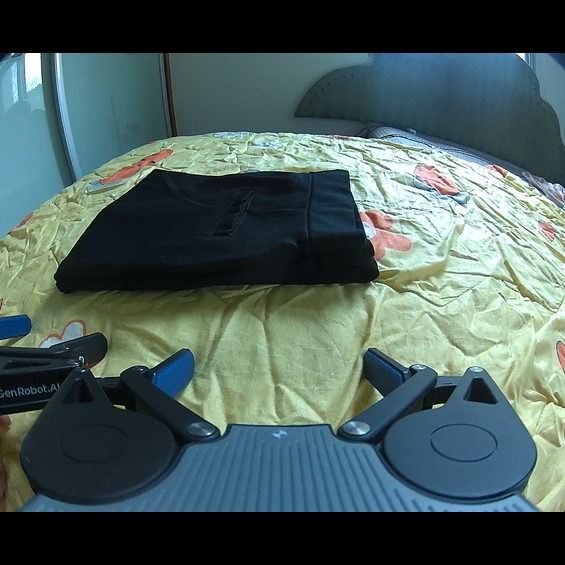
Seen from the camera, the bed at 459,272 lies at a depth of 21.2 cm.
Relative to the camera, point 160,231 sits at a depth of 21.1 cm.
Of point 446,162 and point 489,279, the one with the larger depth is point 446,162.
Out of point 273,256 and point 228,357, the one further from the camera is point 273,256.
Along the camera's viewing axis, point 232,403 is 13.5 cm out.
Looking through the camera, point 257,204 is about 24.0 cm away.
